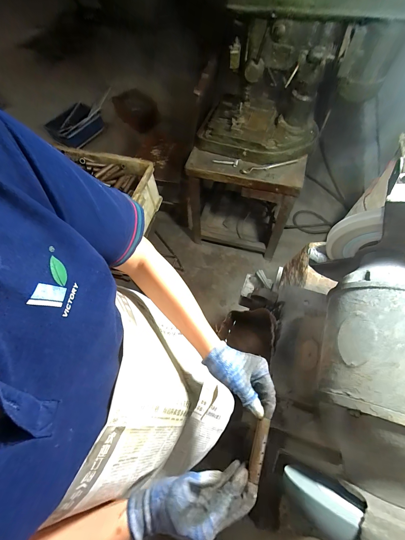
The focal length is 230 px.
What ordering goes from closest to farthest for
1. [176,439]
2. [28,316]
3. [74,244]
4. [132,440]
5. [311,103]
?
1. [28,316]
2. [74,244]
3. [132,440]
4. [176,439]
5. [311,103]

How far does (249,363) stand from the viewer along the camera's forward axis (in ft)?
1.186

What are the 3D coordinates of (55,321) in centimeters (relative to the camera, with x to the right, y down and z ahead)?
(-12.3, 4.3, 19.5)

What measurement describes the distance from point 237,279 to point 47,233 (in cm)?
129.6

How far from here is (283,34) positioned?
2.599 ft

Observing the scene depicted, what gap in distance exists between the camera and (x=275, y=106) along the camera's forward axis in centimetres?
114.8

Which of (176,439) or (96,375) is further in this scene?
(176,439)

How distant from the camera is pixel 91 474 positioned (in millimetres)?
244

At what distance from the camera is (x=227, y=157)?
3.543ft

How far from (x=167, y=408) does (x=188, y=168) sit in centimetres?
98.1

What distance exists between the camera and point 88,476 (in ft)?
0.792

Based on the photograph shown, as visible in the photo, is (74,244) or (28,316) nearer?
(28,316)

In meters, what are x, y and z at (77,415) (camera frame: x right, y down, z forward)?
(-0.115, 0.134, 0.215)

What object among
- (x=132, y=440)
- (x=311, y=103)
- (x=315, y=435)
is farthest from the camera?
(x=311, y=103)

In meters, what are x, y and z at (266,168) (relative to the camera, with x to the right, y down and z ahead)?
(0.286, -0.455, 1.052)

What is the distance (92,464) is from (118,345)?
0.117 metres

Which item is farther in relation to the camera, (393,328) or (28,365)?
(393,328)

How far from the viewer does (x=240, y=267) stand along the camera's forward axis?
1.551 metres

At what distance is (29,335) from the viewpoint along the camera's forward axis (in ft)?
0.574

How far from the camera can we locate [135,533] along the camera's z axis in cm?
27.9

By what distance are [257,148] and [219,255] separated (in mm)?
748

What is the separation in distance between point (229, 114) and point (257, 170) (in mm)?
362

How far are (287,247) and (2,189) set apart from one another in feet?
5.417
